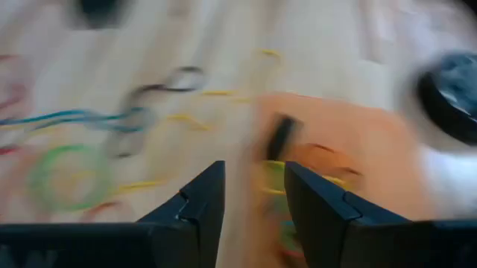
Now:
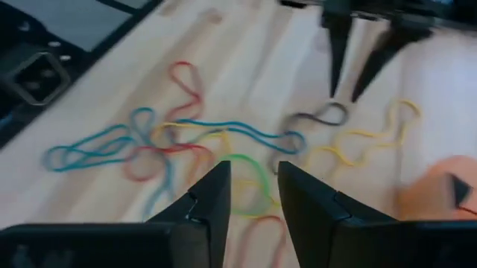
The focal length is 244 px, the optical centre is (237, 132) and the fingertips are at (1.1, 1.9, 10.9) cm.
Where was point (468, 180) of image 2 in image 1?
[298, 116]
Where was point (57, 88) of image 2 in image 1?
out of view
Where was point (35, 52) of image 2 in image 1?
out of view
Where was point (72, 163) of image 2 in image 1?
out of view
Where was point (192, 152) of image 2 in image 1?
[13, 155]
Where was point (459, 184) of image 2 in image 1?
[287, 122]
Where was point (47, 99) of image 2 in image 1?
out of view
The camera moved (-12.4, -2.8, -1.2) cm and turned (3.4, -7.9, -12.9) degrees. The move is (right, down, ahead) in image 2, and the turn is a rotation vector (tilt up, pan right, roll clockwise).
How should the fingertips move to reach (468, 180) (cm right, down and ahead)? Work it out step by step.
Match in image 1: (298, 116)
Lens distortion: small
With the camera's turn undone = (298, 116) rotated by (-3.4, 7.9, 12.9) degrees = (335, 149)
Parallax in x = 335 - 468 = -133 px
Pixels from centre = 335 - 237 = 98 px
Depth = (focal length * move right - pixels from centre * move ahead) / parallax = (244 * (-12.4) - 98 * (-1.2)) / (-133) = (-3025.6 - (-117.6)) / (-133) = -2908 / (-133) = 21.9 cm
Right of the camera ≈ 21.1 cm
Down from the camera ≈ 4.4 cm
From the fingertips = (right, down, depth) - fingertips = (21.1, 4.4, 21.9) - (1.1, 1.9, 10.9) = (20.0, 2.5, 11.0) cm
If I closed now, would that point be between the fingertips? no
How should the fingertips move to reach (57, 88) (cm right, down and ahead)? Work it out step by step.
Match in image 1: out of view, so can't triangulate
Depth ≈ 25.6 cm
Right of the camera ≈ -19.1 cm
Down from the camera ≈ -4.6 cm
From the fingertips = (right, down, depth) - fingertips = (-19.1, -4.6, 25.6) - (1.1, 1.9, 10.9) = (-20.2, -6.5, 14.7) cm
If I closed now, would that point be between the fingertips? no
